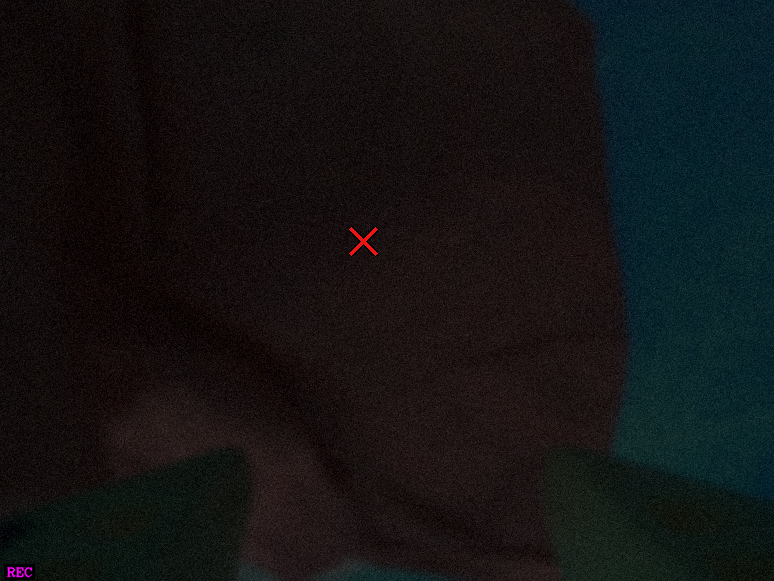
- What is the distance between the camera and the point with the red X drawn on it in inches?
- Approx. 9.4 inches
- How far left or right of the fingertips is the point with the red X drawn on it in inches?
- Left by 0.6 inches
